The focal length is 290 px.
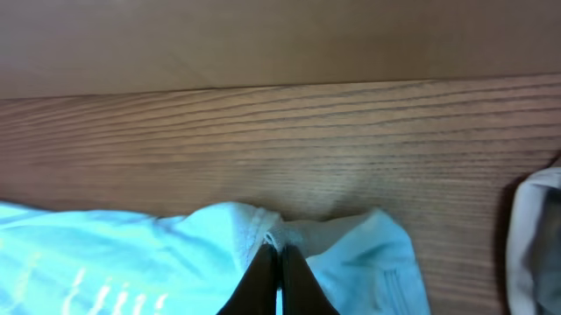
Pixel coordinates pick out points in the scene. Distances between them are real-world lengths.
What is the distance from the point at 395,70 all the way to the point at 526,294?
0.549 feet

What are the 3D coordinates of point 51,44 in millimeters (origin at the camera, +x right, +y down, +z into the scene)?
(-166, -82, 207)

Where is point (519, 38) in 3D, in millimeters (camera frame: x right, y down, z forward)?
(148, -72, 172)

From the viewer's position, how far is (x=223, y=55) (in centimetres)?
21.4

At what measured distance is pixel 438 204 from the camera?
21.1cm

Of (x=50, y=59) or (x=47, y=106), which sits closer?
(x=50, y=59)

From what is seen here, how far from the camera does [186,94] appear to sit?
0.289m

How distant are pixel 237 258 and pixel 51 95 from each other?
0.941 ft

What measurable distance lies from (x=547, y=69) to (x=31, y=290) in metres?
0.492

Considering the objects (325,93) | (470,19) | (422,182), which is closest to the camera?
(470,19)

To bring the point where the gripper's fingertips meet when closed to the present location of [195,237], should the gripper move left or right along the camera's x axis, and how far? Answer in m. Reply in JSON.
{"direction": "left", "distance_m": 0.071}

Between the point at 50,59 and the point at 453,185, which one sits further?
the point at 50,59

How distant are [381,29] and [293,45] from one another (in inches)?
2.26

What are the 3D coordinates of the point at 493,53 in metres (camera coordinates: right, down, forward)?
(0.146, -0.069, 0.191)

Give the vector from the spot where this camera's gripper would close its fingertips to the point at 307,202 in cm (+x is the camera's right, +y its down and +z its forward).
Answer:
(2.4, 0.4, 14.1)

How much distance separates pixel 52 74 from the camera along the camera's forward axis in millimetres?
260

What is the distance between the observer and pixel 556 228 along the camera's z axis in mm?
155

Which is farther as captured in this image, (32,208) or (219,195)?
(32,208)

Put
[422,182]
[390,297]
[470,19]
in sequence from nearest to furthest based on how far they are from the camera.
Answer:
[470,19], [390,297], [422,182]

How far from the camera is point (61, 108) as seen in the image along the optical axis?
1.084 ft

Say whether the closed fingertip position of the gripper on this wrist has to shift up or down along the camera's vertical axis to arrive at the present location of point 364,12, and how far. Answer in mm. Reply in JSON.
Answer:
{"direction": "up", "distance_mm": 115}

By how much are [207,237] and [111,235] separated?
0.105 m

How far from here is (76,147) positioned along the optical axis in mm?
312

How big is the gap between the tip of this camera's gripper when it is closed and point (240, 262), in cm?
13.6

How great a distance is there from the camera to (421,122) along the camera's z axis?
8.91 inches

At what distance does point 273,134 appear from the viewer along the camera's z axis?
25.7 cm

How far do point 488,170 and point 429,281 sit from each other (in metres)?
0.092
